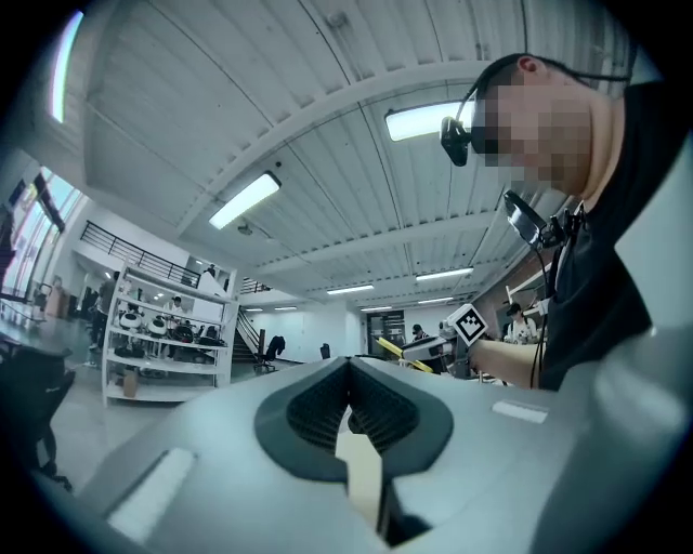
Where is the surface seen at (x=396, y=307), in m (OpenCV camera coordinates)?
(1.578, 0.981, 4.860)

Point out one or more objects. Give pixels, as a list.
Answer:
- knife (390, 346)

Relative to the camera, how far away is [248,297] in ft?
18.000

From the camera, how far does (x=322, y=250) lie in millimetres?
2927

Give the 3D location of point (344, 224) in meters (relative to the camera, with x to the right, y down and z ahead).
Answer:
(-0.014, -0.765, 2.333)

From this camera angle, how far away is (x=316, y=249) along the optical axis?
2996mm

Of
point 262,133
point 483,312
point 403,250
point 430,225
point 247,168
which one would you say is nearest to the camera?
point 262,133

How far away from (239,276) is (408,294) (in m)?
4.603

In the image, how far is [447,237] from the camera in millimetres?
2526

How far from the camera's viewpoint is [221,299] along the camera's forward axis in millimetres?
2500

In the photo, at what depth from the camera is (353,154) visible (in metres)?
1.341

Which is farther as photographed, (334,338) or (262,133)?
(334,338)

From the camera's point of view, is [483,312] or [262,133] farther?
[483,312]

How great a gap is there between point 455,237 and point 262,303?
5.802m

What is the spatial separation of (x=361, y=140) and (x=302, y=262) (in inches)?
92.95

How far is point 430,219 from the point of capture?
7.056 feet

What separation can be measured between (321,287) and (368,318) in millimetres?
1911

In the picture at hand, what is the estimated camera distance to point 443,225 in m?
2.118
